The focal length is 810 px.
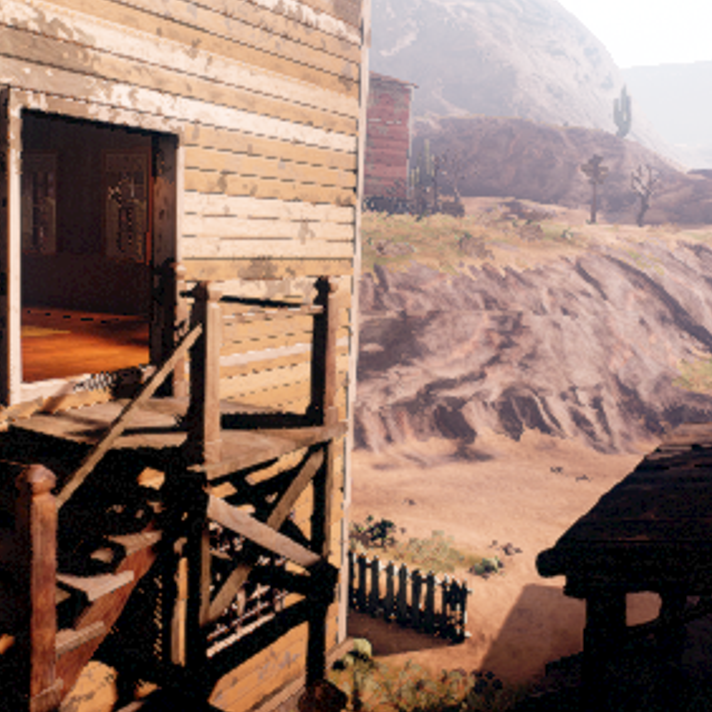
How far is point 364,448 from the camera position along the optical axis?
2333 centimetres

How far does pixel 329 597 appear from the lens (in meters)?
6.76

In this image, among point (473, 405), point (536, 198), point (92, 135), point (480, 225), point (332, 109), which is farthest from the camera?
point (536, 198)

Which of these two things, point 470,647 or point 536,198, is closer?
point 470,647

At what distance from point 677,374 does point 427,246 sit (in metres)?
10.3

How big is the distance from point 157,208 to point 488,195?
52.2 m

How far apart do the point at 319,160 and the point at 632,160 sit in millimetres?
55042

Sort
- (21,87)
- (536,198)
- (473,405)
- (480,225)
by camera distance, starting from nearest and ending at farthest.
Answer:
(21,87), (473,405), (480,225), (536,198)

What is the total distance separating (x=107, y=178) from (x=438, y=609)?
29.1ft

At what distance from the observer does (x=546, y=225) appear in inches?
1390

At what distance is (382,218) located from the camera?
113 feet

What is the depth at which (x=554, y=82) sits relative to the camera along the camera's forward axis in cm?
7269

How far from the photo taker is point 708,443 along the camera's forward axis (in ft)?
33.6

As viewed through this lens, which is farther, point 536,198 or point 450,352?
point 536,198

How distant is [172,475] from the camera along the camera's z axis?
5.39 meters

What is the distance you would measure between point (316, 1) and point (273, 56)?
1032 mm

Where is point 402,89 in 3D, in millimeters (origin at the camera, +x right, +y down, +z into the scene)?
(2683, -14642, 43179)

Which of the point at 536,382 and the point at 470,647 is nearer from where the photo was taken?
the point at 470,647

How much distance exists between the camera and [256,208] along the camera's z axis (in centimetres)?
843

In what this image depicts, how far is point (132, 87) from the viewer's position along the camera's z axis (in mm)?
6910

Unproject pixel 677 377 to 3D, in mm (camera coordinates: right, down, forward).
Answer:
(11198, 679, 27373)

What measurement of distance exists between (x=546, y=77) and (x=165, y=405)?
73263 mm

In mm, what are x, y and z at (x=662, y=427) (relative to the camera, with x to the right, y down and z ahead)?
(10117, 2290, 26069)
